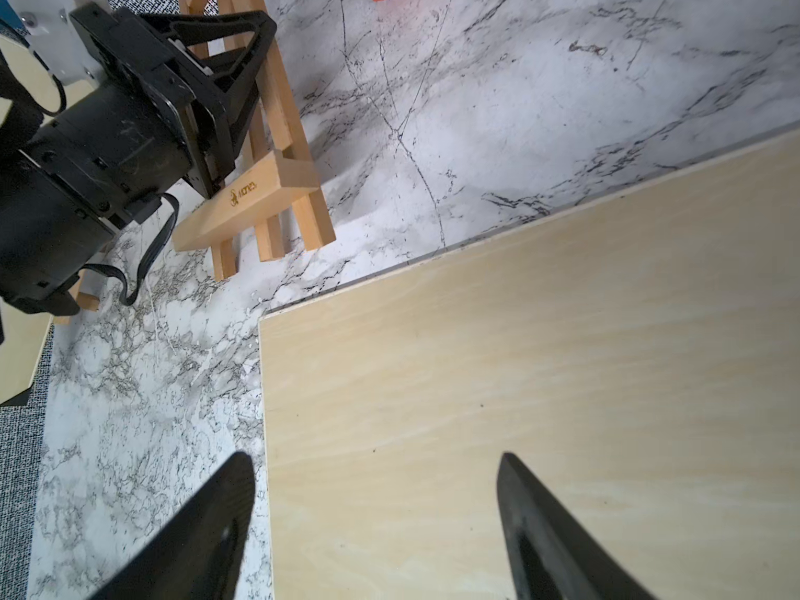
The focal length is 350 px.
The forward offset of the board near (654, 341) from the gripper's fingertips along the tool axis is 6.4 centimeters.
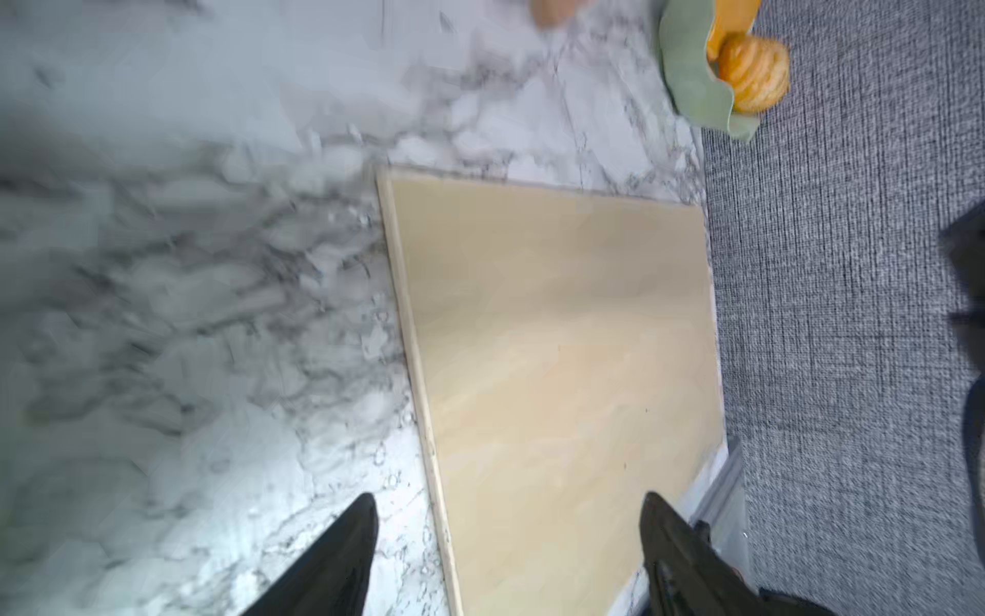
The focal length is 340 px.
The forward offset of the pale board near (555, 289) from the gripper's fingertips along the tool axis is 15.8 centimeters.
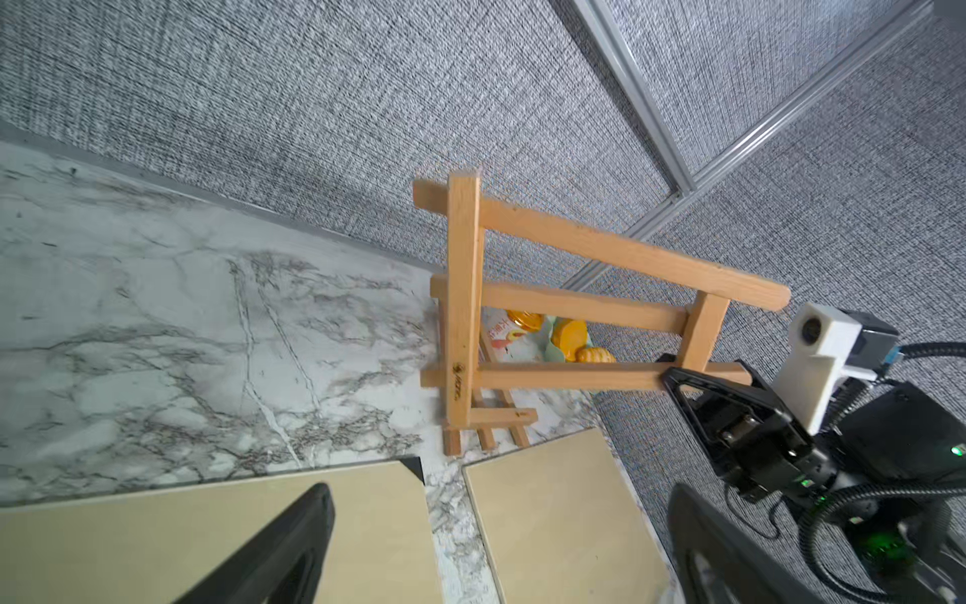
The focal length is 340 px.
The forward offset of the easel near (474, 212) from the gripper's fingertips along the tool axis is 13.2 centimeters.
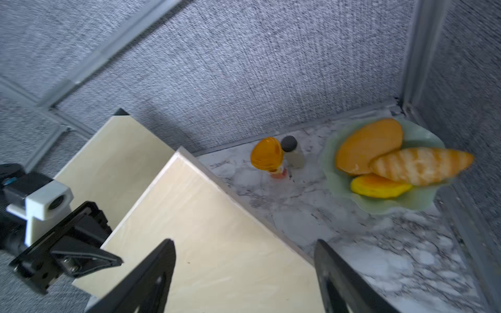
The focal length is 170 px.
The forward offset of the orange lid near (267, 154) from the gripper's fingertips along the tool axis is 36.8 centimeters.
